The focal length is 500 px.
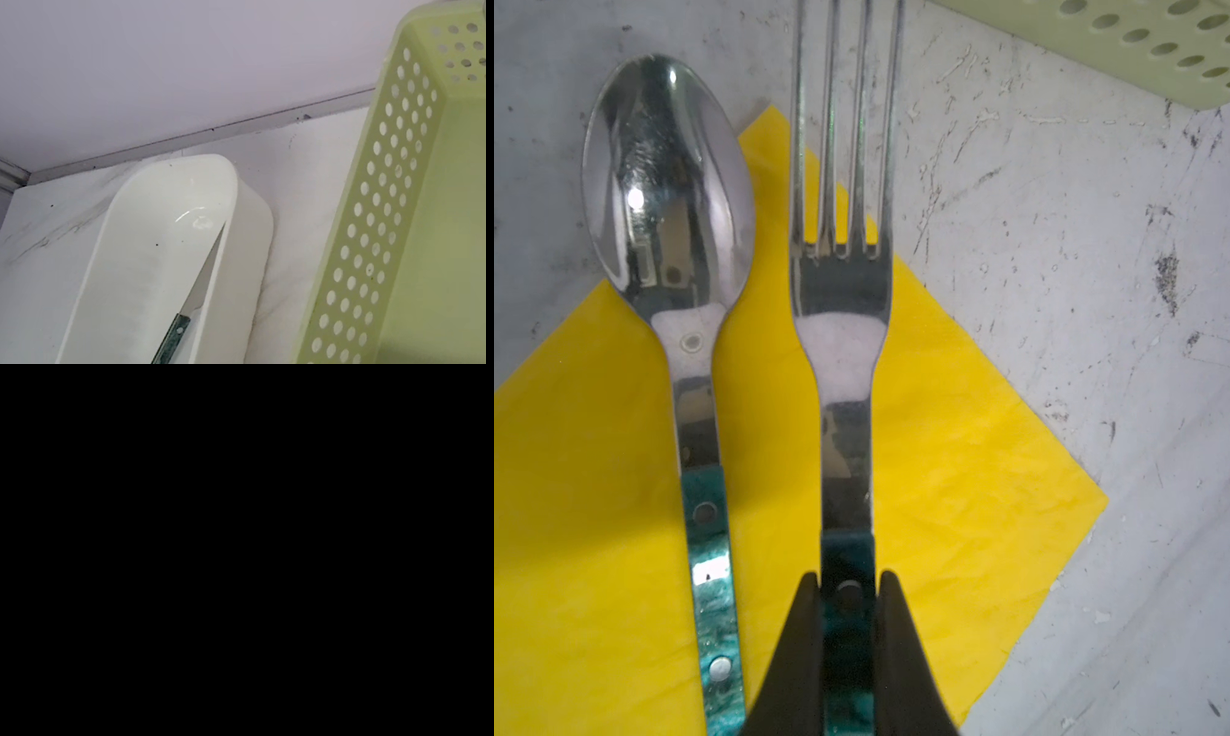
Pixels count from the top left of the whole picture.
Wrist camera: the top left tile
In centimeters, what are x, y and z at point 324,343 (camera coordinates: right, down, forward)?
(5.0, 9.7, 31.5)

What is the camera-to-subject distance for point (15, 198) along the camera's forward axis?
2.757 ft

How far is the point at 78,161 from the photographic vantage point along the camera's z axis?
0.813 m

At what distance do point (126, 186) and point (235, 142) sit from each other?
113mm

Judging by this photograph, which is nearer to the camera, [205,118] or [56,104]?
[205,118]

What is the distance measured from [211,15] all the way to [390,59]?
19.1cm

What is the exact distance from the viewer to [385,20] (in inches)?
16.91

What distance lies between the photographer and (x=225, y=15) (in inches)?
19.18

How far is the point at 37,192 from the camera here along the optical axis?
2.653ft

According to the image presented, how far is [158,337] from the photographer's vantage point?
0.518 metres

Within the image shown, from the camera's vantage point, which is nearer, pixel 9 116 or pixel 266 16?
pixel 266 16

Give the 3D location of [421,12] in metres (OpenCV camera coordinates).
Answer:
(0.126, -0.114, 0.355)

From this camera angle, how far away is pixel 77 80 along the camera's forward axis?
644mm

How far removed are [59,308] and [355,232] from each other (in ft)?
1.418

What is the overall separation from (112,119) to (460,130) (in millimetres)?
441

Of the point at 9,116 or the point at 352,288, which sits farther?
the point at 9,116

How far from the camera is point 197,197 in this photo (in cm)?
54.1
